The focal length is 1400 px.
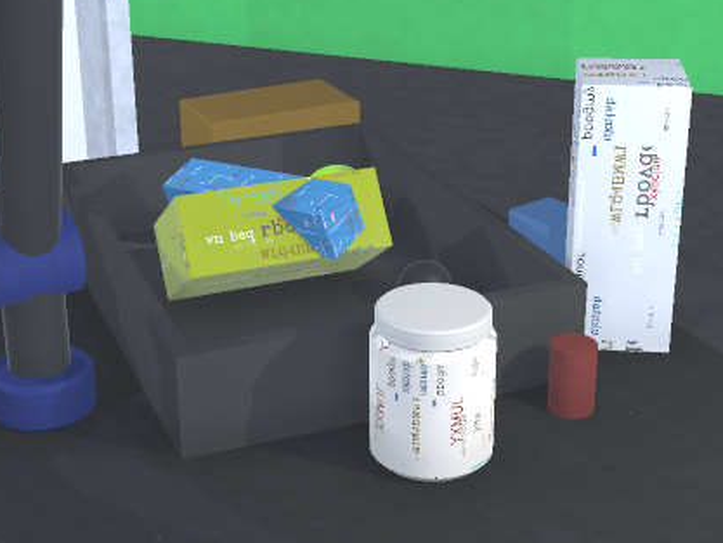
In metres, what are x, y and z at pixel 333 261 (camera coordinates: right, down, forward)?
(-0.022, -0.008, 1.124)

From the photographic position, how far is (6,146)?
85.8 cm

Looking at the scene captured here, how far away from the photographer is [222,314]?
3.656 feet

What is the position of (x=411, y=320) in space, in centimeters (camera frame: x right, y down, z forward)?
(3.1, 3.0, 86.9)

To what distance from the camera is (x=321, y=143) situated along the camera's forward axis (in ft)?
4.30

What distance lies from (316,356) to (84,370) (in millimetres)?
165

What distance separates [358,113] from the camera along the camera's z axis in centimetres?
263.7

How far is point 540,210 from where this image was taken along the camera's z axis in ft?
3.84

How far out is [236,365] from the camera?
35.89 inches

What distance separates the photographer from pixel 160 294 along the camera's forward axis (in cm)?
115.0

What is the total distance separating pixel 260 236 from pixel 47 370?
0.21 metres

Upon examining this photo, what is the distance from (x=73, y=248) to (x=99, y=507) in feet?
0.56

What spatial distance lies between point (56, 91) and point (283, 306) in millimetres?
338

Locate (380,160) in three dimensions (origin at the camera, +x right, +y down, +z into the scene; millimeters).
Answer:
(17, -102, 1286)

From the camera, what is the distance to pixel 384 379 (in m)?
0.88

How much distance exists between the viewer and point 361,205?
1109 mm
